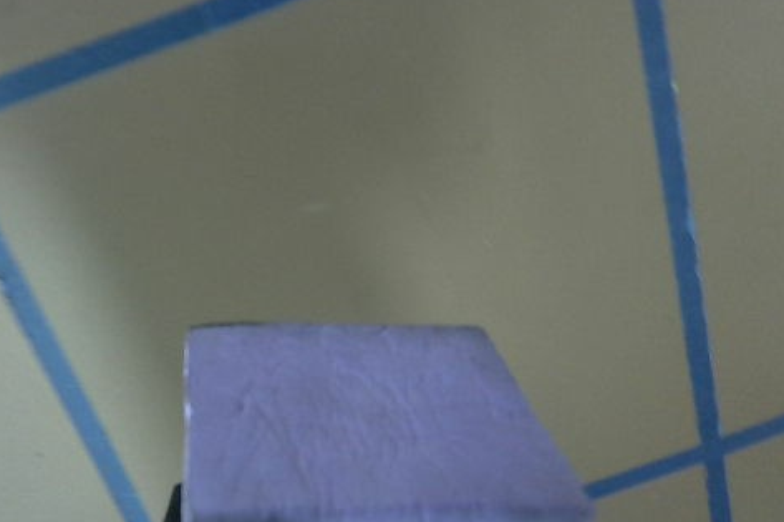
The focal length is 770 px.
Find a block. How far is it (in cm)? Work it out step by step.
Position in the image: (380, 491)
Edges: (184, 483), (579, 483)
Apparent size = 579 - 184 = 395 px
True size ≈ 6.1 cm
Distance from the camera = focal length × true size / apparent size = 770 × 6.1 / 395 = 11.9 cm
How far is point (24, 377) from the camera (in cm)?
29.1
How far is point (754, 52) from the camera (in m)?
0.279
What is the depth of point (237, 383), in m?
0.140
